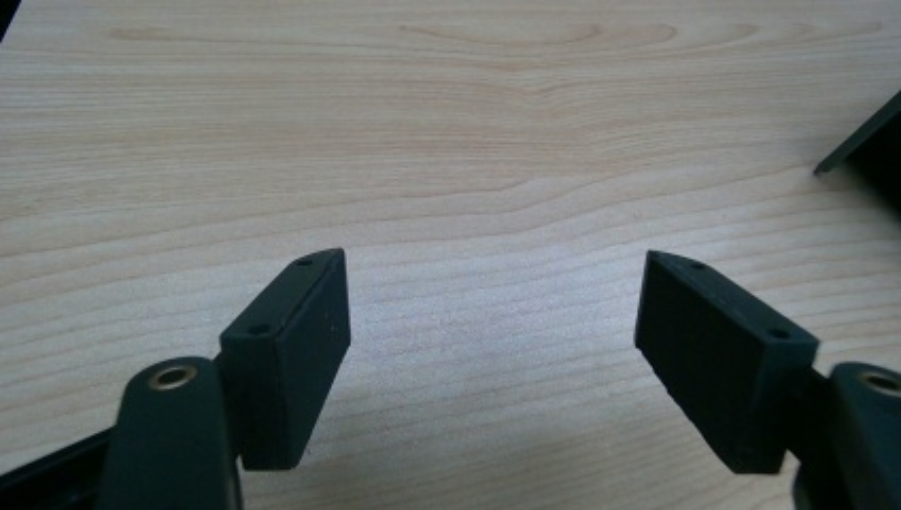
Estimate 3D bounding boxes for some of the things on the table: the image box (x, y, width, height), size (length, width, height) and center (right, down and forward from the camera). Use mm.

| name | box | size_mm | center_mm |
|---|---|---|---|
| black plastic object | [217, 251, 134, 219] | [45, 16, 50] | [-32, 24, 100] |

